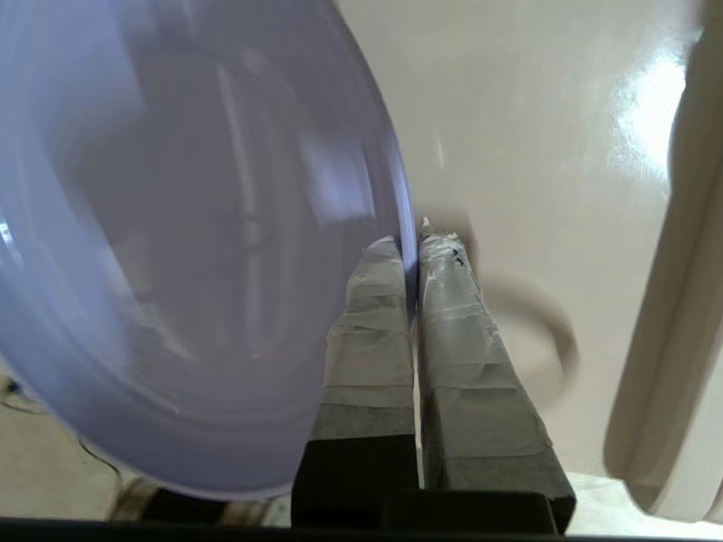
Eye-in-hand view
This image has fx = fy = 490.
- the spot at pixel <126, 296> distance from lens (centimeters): 21.2
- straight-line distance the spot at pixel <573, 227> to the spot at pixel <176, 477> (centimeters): 16.7
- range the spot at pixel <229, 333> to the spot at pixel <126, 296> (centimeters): 4.9
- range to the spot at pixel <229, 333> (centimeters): 20.5
